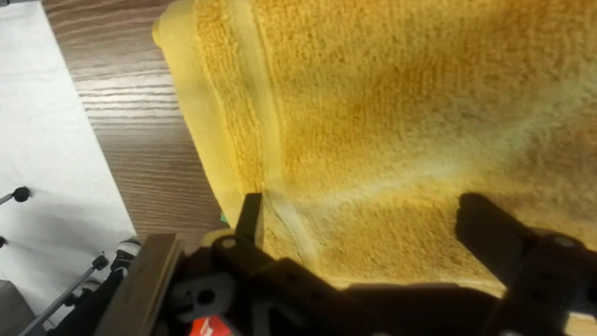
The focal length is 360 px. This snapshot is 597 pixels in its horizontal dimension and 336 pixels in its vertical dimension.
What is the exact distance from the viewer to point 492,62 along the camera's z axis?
0.402ft

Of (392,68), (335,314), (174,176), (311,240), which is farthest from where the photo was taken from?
(174,176)

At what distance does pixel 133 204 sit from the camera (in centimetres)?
25.1

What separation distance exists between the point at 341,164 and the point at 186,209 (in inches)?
4.98

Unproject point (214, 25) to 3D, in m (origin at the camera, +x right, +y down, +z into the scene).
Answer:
(-0.033, -0.056, 0.143)

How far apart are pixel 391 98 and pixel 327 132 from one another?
1.17 inches

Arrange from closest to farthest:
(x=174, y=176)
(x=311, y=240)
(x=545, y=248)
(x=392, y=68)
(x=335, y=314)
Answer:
(x=335, y=314) < (x=545, y=248) < (x=392, y=68) < (x=311, y=240) < (x=174, y=176)

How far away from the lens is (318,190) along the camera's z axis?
0.16 m

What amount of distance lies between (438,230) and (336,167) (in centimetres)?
5.1

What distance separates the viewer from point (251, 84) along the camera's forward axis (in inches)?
5.98

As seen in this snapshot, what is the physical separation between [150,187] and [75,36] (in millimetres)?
97

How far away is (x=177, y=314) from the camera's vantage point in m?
0.10

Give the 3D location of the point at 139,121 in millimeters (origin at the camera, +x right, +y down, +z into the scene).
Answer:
(-94, -27, 215)

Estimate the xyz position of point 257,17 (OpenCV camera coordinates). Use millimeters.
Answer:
(-16, -57, 138)

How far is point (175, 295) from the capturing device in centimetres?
9.7

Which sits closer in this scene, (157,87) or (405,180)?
(405,180)

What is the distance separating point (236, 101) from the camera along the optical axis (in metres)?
0.16

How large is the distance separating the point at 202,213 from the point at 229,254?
0.13 m

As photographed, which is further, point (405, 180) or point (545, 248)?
point (405, 180)

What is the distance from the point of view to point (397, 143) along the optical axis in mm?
140

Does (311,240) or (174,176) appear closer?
(311,240)

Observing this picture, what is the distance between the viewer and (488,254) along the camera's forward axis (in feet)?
0.41

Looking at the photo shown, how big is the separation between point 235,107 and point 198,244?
12.4cm
